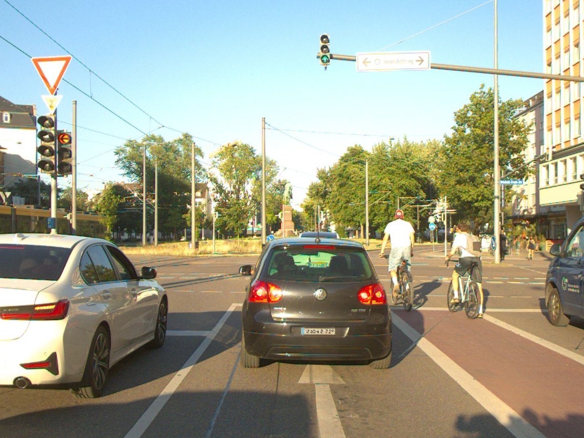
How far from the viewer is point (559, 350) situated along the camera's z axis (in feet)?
30.7

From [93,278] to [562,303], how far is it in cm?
831

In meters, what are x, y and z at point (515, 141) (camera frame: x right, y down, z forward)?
(19.84, -6.60, 61.26)

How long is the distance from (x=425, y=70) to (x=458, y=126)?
179 ft

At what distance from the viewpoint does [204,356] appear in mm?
8598

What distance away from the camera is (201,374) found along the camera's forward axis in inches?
296

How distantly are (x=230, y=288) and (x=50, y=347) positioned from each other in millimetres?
12933

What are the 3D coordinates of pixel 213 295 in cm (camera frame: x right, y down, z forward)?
(-184, 171, 1651)

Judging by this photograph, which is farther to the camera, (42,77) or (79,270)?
(42,77)

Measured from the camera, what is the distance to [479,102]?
5881 centimetres

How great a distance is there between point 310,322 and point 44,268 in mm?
2645

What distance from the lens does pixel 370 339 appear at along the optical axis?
7.24m

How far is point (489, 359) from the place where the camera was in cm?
867

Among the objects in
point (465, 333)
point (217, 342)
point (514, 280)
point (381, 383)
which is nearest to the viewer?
point (381, 383)

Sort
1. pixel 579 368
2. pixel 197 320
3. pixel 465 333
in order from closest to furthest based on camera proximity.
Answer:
1. pixel 579 368
2. pixel 465 333
3. pixel 197 320

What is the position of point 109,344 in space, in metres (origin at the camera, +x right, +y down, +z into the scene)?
(-1.77, 1.16, 6.81)

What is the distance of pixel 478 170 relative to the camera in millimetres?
60915

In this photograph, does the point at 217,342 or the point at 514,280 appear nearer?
the point at 217,342

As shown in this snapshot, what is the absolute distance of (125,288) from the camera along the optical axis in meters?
7.38

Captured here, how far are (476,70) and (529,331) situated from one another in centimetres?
1033

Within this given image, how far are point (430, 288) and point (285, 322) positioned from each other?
12.4m

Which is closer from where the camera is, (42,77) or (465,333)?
(465,333)

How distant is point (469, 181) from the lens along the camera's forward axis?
63.2 metres
